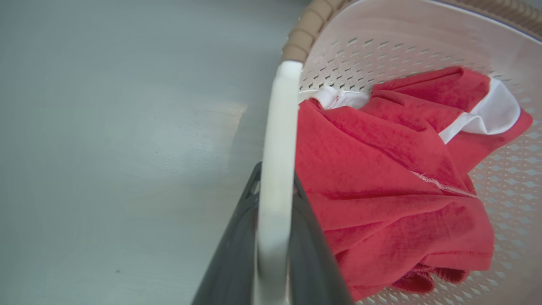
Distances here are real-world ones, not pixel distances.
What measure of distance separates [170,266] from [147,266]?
0.069 ft

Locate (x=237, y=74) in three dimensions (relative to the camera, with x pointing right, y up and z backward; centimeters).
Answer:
(-3.5, 8.8, -20.8)

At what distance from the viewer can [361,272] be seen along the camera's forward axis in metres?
0.154

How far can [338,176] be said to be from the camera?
0.519ft

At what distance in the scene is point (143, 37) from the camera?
0.607ft

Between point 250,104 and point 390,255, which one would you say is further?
point 250,104

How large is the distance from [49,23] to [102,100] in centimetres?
7.7

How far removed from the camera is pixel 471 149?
0.659 feet

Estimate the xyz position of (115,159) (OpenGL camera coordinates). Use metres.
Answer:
(-0.146, 0.002, -0.189)

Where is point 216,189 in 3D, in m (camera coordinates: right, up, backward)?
(-0.058, -0.029, -0.213)

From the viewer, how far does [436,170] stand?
0.579 ft

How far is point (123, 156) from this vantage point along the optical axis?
0.191 m

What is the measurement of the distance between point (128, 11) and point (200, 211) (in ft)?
0.652

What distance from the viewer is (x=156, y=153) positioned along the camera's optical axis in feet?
0.650

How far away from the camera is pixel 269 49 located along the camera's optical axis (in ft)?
0.696

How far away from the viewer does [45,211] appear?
175 millimetres

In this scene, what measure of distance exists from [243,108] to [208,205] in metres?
0.106

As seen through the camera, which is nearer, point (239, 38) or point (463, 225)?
point (463, 225)

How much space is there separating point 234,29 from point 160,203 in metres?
0.189

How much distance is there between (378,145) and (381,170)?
28 mm
